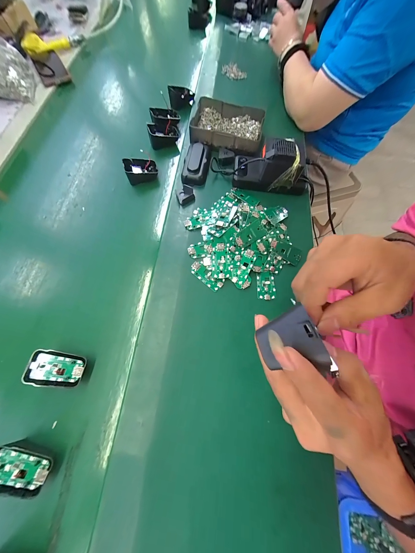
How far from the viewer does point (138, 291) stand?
1.131 ft

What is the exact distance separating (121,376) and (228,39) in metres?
1.102

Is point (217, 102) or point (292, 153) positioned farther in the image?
point (217, 102)

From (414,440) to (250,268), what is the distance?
27.1cm

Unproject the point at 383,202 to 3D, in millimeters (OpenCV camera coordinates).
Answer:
(1142, -481, 1271)

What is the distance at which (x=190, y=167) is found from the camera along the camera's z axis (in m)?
0.403

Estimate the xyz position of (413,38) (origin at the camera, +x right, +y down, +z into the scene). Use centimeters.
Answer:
(38.3, -44.1, 36.3)

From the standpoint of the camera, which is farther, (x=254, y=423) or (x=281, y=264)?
(x=281, y=264)

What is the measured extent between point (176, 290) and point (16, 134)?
2.108 ft

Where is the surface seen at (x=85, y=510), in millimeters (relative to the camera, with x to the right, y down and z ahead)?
(-151, 289, 241)

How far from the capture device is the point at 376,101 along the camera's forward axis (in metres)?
0.488

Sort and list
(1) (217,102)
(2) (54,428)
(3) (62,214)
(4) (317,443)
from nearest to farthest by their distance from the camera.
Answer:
(4) (317,443), (2) (54,428), (3) (62,214), (1) (217,102)

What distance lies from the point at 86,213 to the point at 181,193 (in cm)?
20.9

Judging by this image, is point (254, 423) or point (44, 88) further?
point (44, 88)

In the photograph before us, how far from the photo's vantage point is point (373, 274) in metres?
0.151

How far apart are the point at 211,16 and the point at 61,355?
3.976ft

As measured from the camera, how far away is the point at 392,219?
4.205 ft

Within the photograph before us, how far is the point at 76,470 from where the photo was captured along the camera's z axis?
0.259 meters

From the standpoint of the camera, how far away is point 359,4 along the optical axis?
0.396 metres

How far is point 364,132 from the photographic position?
0.554 metres

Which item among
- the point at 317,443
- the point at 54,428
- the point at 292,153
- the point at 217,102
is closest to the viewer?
the point at 317,443

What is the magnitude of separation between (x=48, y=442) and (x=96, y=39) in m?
1.172

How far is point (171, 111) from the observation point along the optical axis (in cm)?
49.7
